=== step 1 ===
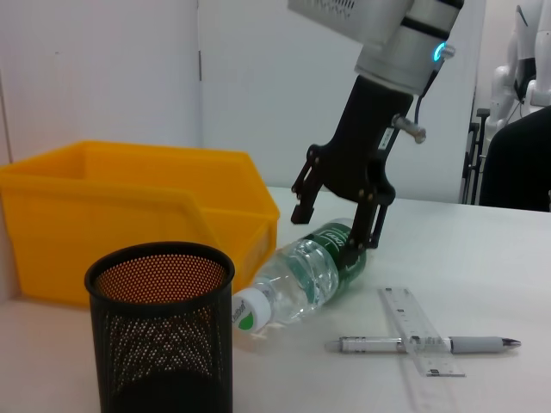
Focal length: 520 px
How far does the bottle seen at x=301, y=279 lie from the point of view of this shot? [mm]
421mm
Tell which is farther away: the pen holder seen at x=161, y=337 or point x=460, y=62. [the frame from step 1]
point x=460, y=62
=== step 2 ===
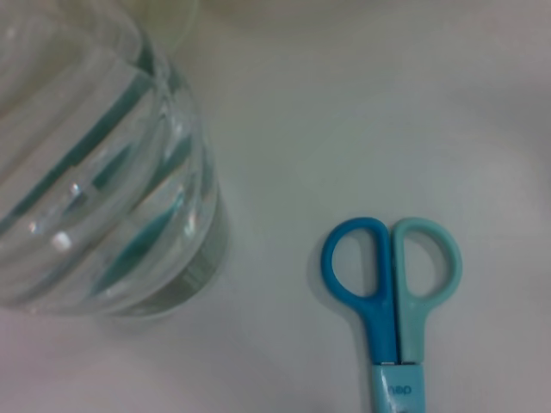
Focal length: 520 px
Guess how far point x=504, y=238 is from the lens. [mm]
209mm
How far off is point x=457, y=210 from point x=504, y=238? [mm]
21mm
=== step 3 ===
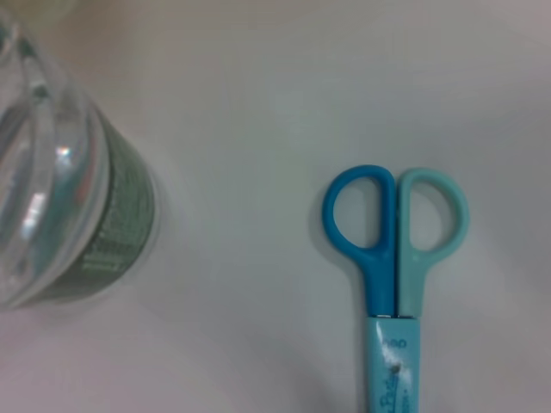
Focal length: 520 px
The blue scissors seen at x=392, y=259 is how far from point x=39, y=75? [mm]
136mm
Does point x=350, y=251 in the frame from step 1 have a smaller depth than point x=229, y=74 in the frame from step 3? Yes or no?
no
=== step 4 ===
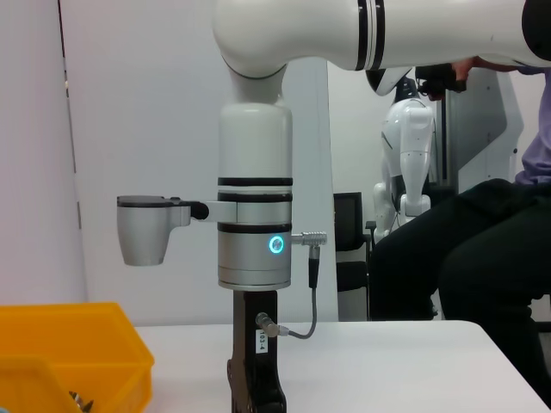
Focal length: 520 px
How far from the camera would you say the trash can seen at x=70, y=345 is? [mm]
516mm
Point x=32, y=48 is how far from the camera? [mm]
725mm
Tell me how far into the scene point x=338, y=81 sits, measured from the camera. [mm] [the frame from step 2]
222mm
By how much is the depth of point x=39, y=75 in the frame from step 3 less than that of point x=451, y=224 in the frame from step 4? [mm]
1105mm
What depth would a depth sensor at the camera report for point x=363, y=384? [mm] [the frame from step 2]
195mm
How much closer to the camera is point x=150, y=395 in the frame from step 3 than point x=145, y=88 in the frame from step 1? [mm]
482mm
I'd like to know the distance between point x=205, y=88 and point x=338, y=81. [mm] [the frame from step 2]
56mm
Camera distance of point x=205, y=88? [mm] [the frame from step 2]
219mm
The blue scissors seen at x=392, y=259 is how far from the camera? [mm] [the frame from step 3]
189mm
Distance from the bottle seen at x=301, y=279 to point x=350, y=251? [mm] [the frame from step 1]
46mm
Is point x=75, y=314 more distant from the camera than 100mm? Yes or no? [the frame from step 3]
yes
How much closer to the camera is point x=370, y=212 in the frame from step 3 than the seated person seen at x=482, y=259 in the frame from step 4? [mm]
819mm
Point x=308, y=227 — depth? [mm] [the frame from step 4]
781mm
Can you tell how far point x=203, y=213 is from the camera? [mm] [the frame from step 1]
392mm
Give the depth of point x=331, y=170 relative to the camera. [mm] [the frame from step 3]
197mm
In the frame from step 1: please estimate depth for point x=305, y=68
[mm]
760mm
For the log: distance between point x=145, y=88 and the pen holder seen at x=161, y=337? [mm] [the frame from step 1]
470mm
